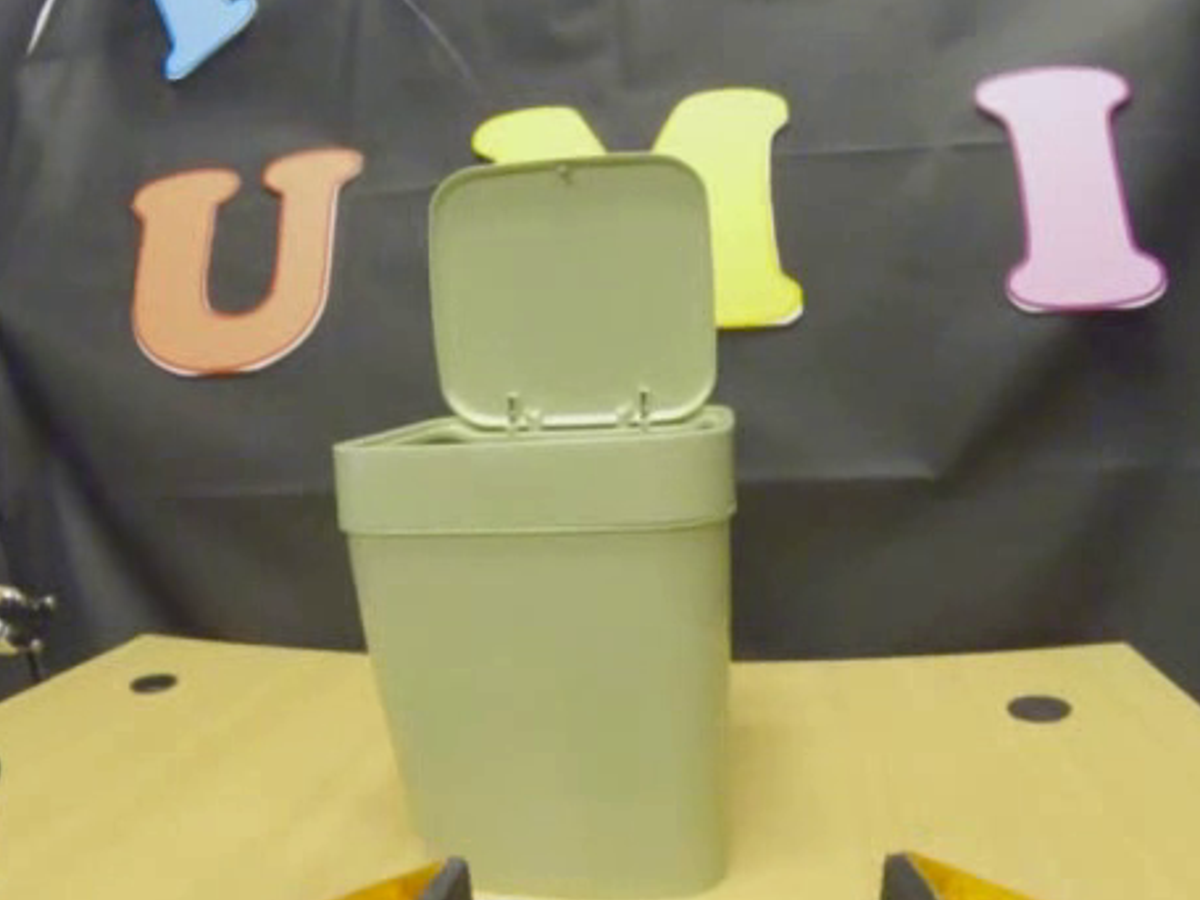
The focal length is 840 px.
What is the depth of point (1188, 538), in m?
0.76
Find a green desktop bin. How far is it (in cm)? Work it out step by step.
Pixel: (535, 509)
Endpoints: (343, 527), (727, 527)
Size in the image = 727 - 343 = 384 px
Physical size ≈ 19.1 cm
Depth = focal length · physical size / size in the image = 840 · 19.1 / 384 = 41.8 cm
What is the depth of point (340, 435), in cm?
88.4
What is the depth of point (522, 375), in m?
0.56
